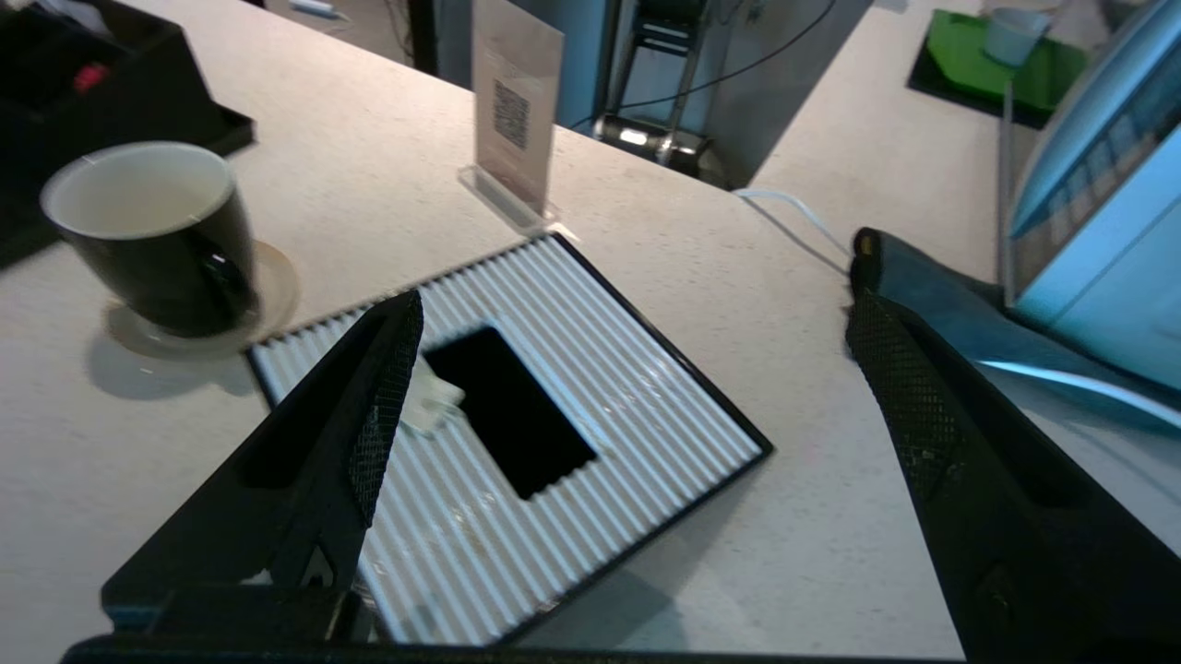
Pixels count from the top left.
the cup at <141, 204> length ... 13.2 cm
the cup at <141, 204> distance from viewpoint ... 36.4 cm
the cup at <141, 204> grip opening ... 9.3 cm
